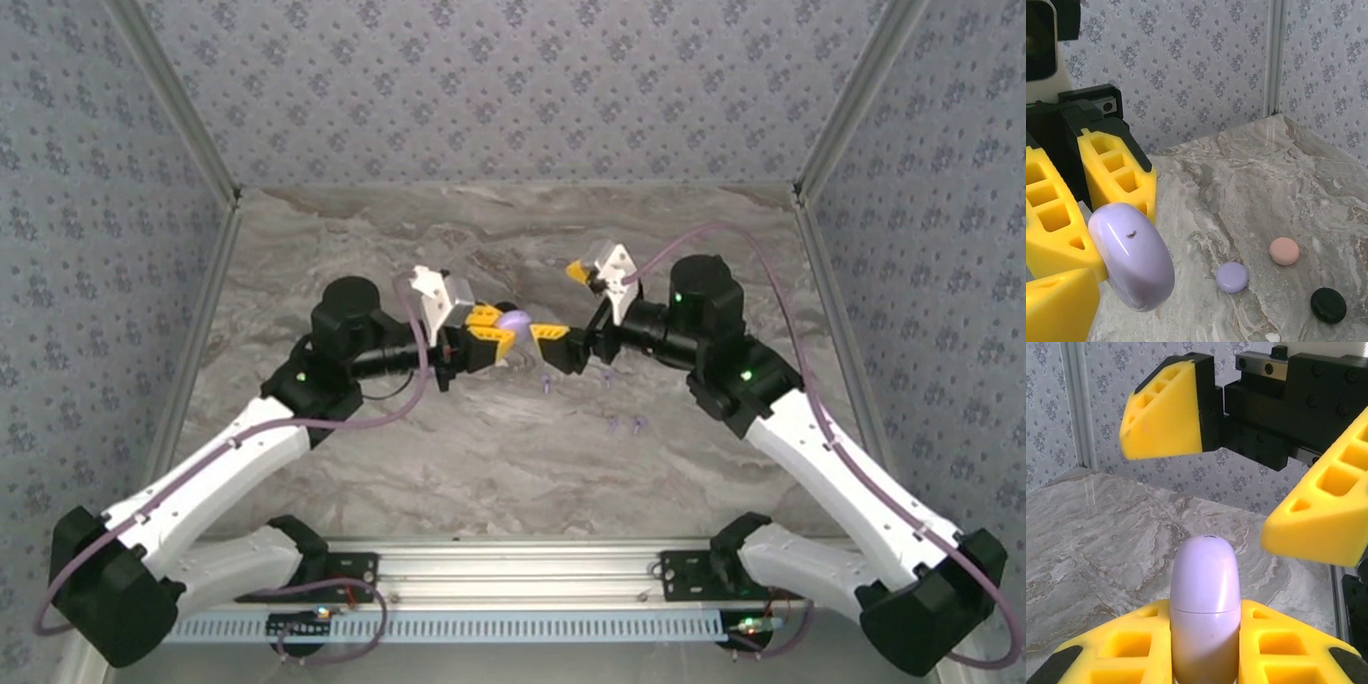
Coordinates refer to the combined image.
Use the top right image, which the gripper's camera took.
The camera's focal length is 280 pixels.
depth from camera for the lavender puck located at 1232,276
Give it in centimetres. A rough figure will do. 43
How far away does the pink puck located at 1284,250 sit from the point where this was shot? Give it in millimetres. 465
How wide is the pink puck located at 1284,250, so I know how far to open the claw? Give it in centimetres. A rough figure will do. 5
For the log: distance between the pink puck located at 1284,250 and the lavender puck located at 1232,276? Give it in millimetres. 99
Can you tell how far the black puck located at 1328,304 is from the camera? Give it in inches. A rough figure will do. 15
